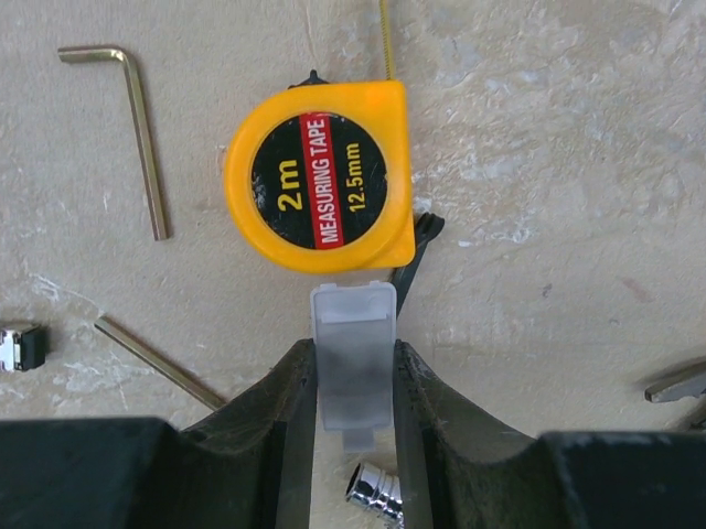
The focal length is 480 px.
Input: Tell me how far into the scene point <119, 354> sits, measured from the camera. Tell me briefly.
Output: Somewhere near 166 mm.
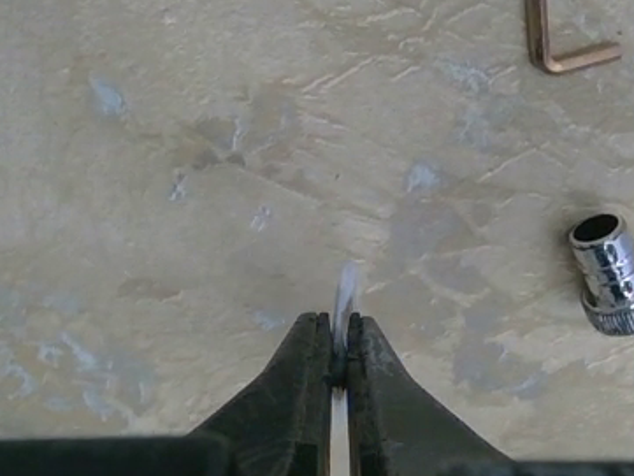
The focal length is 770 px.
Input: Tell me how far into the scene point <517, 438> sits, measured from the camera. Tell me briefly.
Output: Somewhere near 244 mm.
